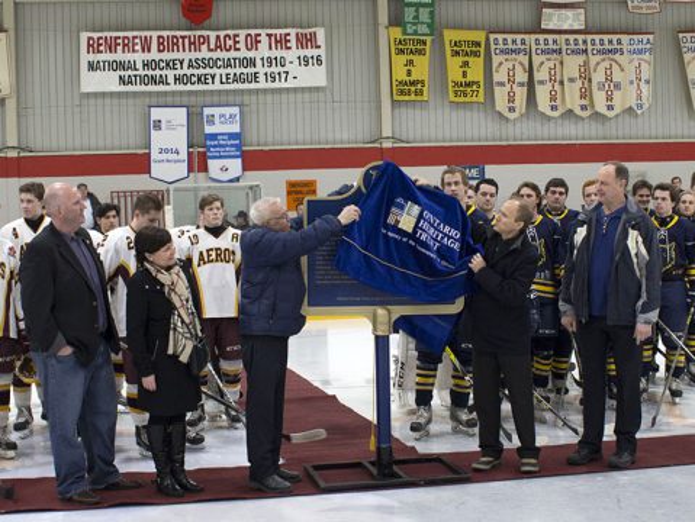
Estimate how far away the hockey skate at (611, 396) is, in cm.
746.1
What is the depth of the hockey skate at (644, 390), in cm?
766.8
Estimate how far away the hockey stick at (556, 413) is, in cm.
647.9
